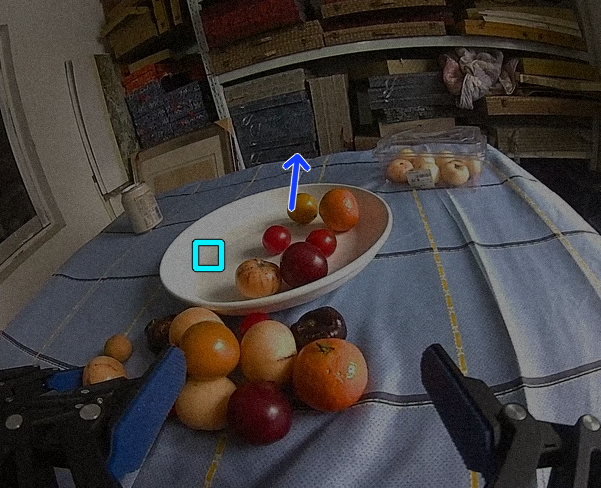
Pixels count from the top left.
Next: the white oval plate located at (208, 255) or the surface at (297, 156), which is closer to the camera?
The white oval plate located at (208, 255)
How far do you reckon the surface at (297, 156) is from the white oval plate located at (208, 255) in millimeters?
1166 millimeters
